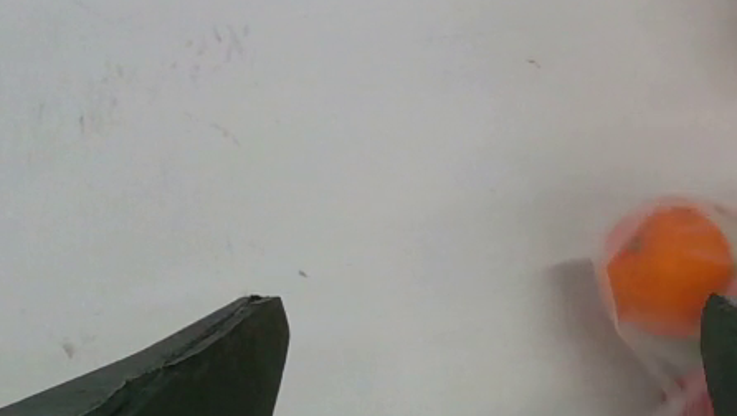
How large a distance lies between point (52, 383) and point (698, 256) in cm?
35.5

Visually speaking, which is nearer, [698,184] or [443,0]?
[698,184]

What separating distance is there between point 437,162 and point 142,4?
0.261 m

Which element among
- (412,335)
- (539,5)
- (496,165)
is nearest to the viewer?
(412,335)

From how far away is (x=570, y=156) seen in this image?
483 millimetres

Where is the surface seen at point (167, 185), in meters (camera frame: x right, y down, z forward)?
(-0.125, -0.014, 0.488)

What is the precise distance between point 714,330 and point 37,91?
0.507 m

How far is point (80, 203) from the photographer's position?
48.4 cm

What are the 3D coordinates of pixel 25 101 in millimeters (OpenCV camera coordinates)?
(-226, -71, 531)

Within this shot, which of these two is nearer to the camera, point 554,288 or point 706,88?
point 554,288

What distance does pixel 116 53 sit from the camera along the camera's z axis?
0.550 meters

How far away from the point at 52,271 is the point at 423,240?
0.220 metres

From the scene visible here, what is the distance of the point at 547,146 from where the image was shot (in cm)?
48.9

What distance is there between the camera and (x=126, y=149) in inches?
19.89

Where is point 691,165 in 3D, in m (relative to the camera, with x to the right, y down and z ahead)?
(0.226, -0.030, 0.474)

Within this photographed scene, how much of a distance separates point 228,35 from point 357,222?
0.188 metres

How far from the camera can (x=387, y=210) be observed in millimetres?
469

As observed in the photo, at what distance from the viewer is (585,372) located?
0.404 metres

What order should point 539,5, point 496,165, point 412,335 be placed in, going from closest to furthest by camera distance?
point 412,335 → point 496,165 → point 539,5

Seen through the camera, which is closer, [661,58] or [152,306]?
[152,306]

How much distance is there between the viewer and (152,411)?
0.330ft

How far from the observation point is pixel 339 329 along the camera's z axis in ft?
1.404

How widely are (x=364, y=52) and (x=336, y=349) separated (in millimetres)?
230
